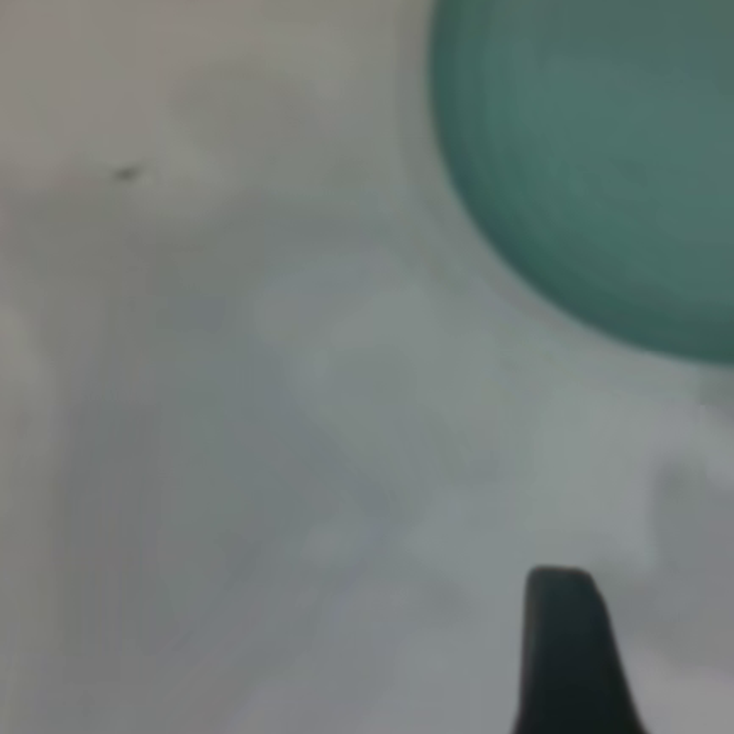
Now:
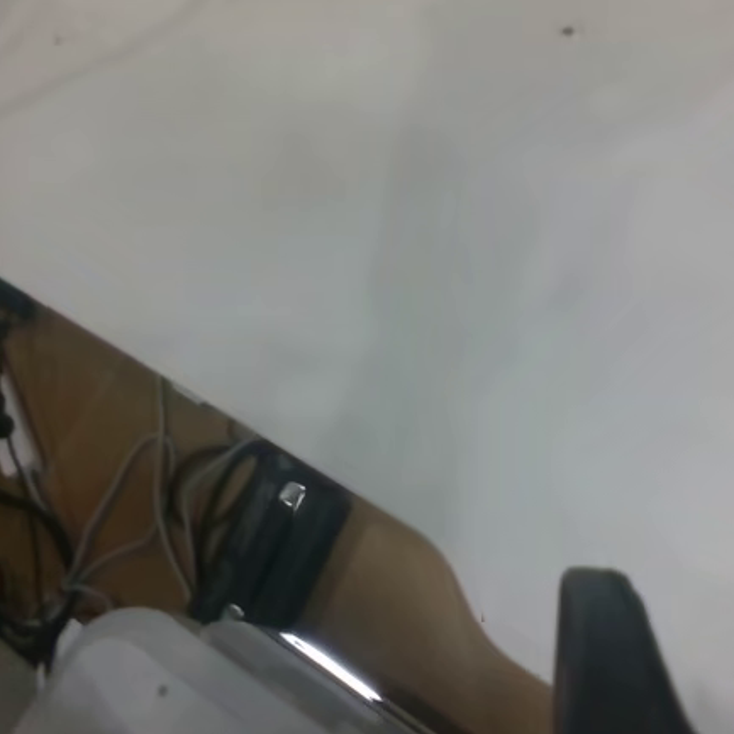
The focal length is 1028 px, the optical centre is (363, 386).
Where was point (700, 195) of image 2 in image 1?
[318, 360]
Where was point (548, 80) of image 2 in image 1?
[105, 235]
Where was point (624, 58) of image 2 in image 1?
[187, 189]
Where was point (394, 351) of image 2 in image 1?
[15, 631]
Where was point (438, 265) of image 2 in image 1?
[38, 508]
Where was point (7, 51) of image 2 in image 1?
out of view
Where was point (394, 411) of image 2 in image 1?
[35, 709]
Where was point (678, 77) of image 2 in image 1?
[256, 204]
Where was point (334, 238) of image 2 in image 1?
out of view
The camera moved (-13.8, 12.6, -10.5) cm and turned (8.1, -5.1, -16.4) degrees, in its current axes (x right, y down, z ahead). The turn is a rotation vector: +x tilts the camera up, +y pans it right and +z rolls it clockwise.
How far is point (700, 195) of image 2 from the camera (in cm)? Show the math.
Same point in image 1: (318, 360)
Lens distortion: small
Corrected for the turn = (318, 360) rotated by (-8.1, 5.1, 16.4) degrees = (397, 505)
Shift in y = 505 - 195 = 310 px
Pixels from centre = 505 - 386 = 119 px
Depth = (focal length × move down - pixels from centre × move ahead) / shift = (1028 × 12.6 - 119 × (-10.5)) / 310 = (12952.8 - (-1249.5)) / 310 = 14202.3 / 310 = 45.8 cm
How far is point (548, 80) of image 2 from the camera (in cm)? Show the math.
Same point in image 1: (105, 235)
Lens distortion: small
Corrected for the turn = (105, 235) rotated by (-8.1, 5.1, 16.4) degrees = (233, 329)
Shift in x = 233 - 548 = -315 px
Pixels from centre = 233 - 363 = -130 px
Depth = (focal length × move right - pixels from centre × move ahead) / shift = (1028 × (-13.8) - (-130) × (-10.5)) / (-315) = (-14186.4 - 1365) / (-315) = -15551.4 / (-315) = 49.4 cm
